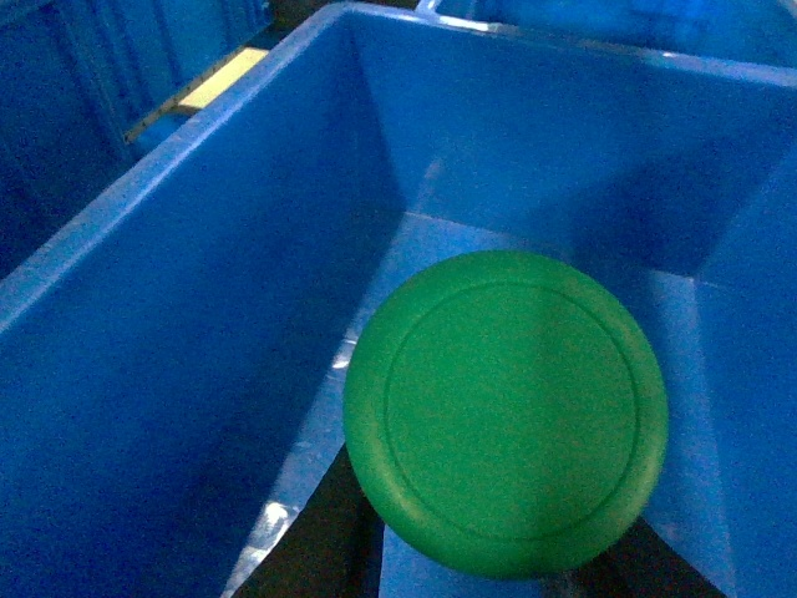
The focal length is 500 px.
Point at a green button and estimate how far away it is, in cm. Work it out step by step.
Pixel: (504, 412)
Edges: (344, 415), (668, 415)
Apparent size = 668 - 344 = 324 px
Physical size ≈ 4.2 cm
Distance = focal length · physical size / apparent size = 500 · 4.2 / 324 = 6.5 cm
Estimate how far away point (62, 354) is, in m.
0.18
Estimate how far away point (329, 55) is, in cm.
33.4
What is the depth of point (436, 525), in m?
0.06
